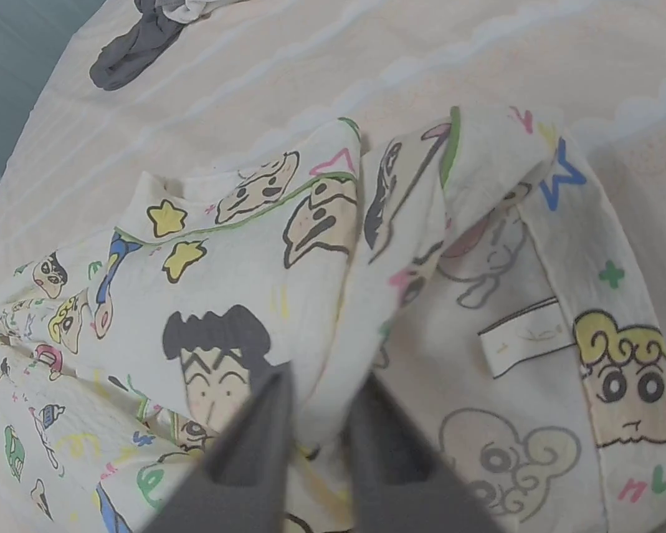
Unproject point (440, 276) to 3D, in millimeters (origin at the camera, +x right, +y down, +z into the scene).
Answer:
(38, 4, 114)

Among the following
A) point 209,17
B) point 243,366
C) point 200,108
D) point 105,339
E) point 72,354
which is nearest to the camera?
point 243,366

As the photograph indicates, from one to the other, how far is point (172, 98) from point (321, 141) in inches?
7.77

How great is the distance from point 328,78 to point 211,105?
9.6 cm

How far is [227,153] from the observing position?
18.0 cm

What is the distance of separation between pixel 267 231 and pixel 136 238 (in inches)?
3.26

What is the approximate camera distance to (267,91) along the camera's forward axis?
0.182 metres

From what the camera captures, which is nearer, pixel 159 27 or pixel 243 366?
pixel 243 366

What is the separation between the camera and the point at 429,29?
144 mm

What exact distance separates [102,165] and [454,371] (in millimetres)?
324

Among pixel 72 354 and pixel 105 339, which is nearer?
pixel 105 339

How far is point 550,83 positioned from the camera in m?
0.112

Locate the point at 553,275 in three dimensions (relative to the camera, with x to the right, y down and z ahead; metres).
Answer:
(0.074, 0.006, 0.098)

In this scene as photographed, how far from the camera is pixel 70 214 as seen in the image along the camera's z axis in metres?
0.253

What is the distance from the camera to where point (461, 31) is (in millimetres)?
136

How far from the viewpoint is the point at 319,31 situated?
17.9 cm

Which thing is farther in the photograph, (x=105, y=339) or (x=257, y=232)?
(x=105, y=339)

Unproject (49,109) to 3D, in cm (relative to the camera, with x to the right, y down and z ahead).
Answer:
(-60.6, -30.3, 47.5)

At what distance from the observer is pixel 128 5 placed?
0.488 metres

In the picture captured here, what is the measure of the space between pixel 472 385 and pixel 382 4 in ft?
0.702

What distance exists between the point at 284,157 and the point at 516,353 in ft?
0.379

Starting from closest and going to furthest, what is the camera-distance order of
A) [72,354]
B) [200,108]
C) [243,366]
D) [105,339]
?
[243,366] → [105,339] → [72,354] → [200,108]

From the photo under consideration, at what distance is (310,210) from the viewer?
10.1 cm
